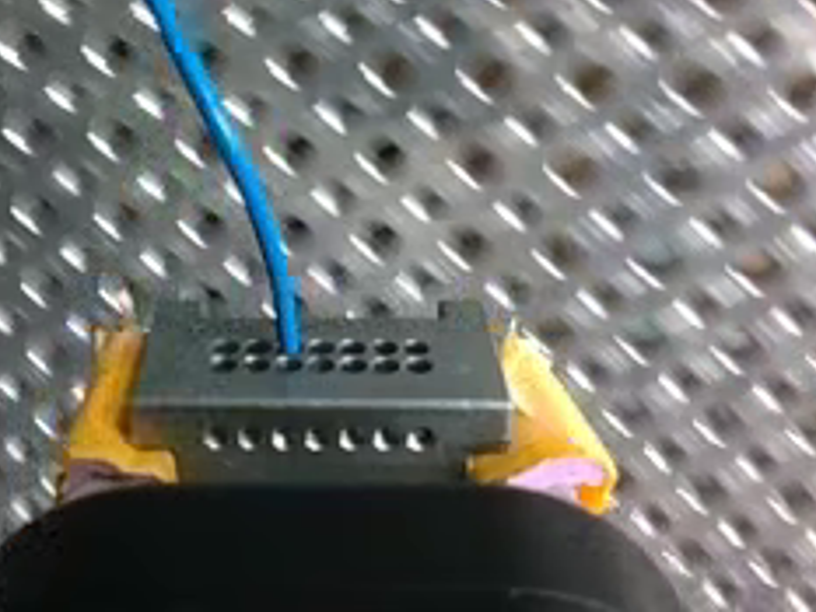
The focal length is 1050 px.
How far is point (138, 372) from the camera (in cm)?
12.2
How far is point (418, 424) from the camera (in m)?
0.114
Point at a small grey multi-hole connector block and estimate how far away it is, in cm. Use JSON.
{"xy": [369, 410], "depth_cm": 11.4}
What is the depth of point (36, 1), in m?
0.225
